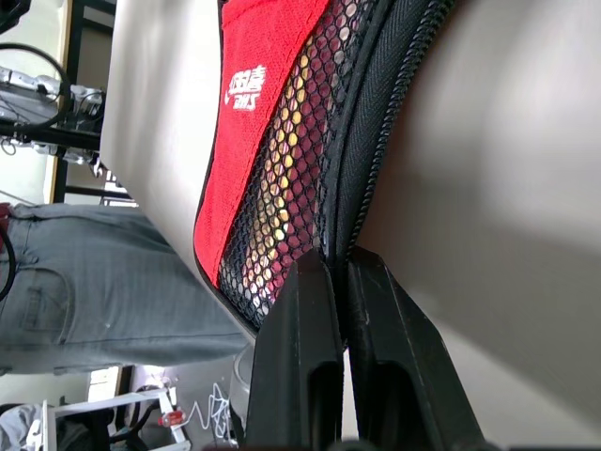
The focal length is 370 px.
In this picture, how far from the camera is the spot at pixel [526, 177] in cm? Digits only. 8.3
At which pixel can you see a person, and how far away, in cm? [65, 282], 59.3 centimetres
